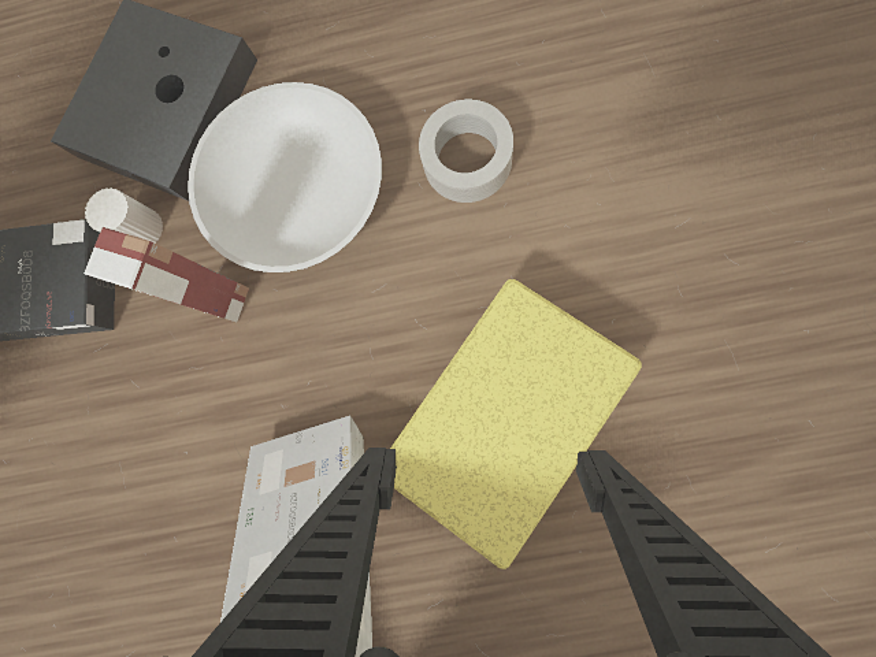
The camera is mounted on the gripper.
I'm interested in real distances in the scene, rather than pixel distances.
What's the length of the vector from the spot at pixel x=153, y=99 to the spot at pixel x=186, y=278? 13 cm.
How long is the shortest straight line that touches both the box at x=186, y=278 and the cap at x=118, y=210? 4 cm.
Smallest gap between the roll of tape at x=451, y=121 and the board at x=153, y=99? 12 cm.
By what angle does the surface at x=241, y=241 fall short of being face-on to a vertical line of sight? 43 deg.
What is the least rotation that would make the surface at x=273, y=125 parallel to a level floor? 38 deg.
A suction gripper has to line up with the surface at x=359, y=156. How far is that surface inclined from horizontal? 41 deg.
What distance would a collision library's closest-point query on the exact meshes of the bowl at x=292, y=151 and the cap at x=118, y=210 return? 3 cm.
